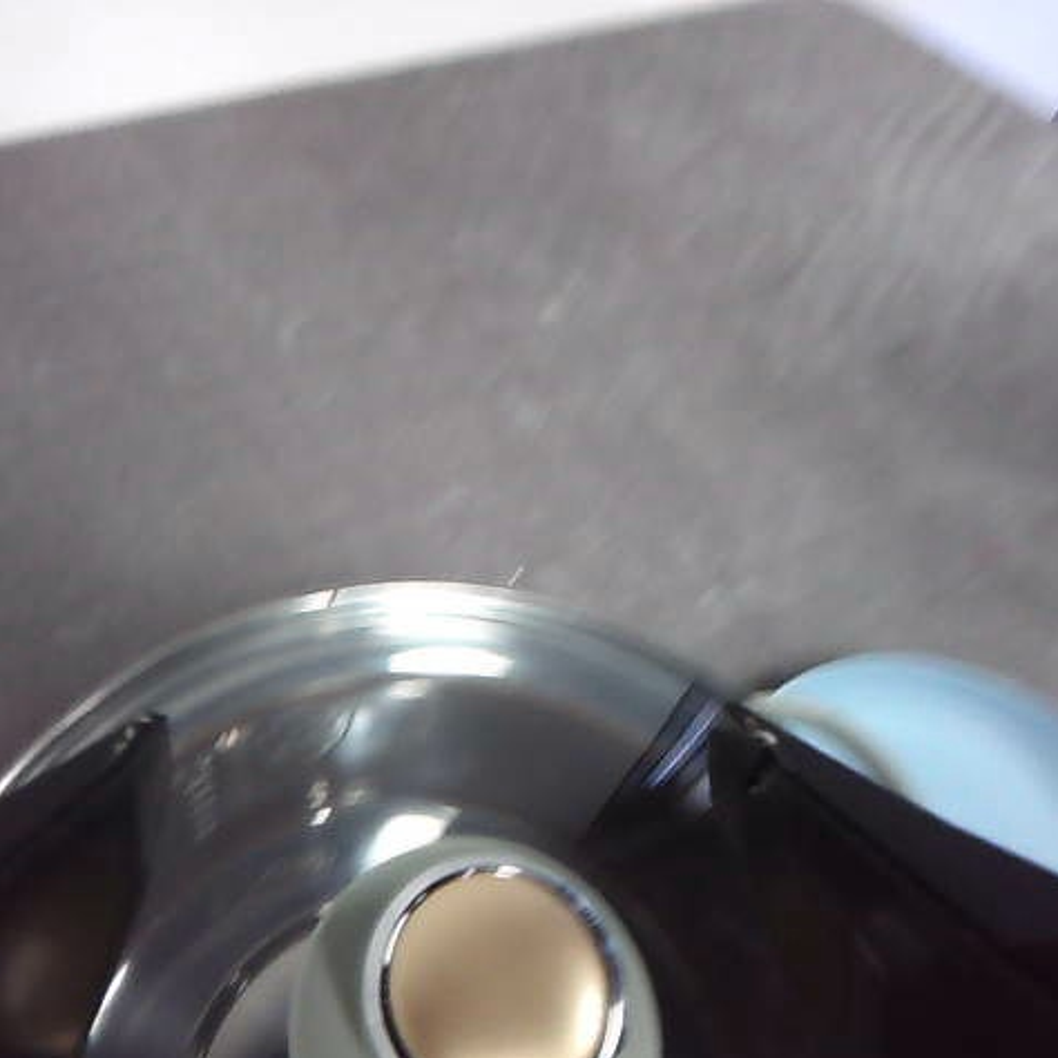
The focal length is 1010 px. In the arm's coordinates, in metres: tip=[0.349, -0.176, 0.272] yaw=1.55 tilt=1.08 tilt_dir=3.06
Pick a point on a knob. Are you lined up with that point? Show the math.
Knob: at (494, 983)
Going straight down, the gripper lands at: (408, 915)
Error right in the picture ≈ 0.015 m
Error up in the picture ≈ -0.011 m
Picture right, in the arm's axes = (cos(yaw), sin(yaw)) = (cos(1.55), sin(1.55)) = (0.021, 1.000)
Picture up, in the arm's axes = (-sin(yaw), cos(yaw)) = (-1.000, 0.021)
Move = error right * picture right + error up * picture up = 0.015 * (0.021, 1.000) + (-0.011) * (-1.000, 0.021) = (0.011, 0.015) m
New position = tip + move = (0.349, -0.176) + (0.011, 0.015) = (0.360, -0.161) m
Distance to move = sqrt(0.011^2 + 0.015^2) = 0.019 m
Lined up (within 0.02 m)? 0.019 < 0.02, so yes
